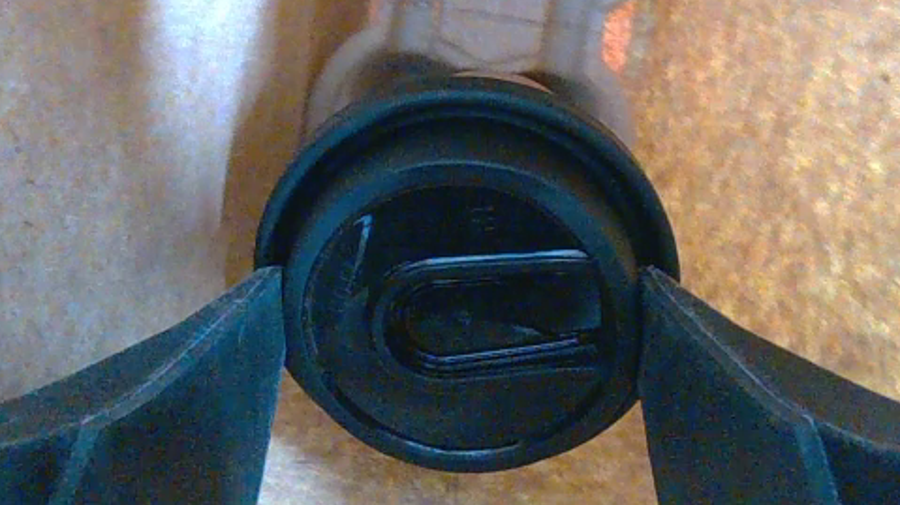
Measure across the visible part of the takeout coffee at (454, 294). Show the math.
Actual span ≈ 7.7 cm
Edges: (407, 460), (516, 83)
Span in pixels = √((516 - 407)² + (460 - 83)²) = 392 px
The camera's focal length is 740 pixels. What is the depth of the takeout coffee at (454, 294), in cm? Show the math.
Depth = focal length × actual span / span in pixels = 740 × 7.7 / 392 = 14.5 cm
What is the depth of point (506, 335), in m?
0.138
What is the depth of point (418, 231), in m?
0.135
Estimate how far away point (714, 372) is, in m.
0.094
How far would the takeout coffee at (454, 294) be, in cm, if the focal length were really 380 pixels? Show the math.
Depth = focal length × actual span / span in pixels = 380 × 7.7 / 392 = 7.5 cm
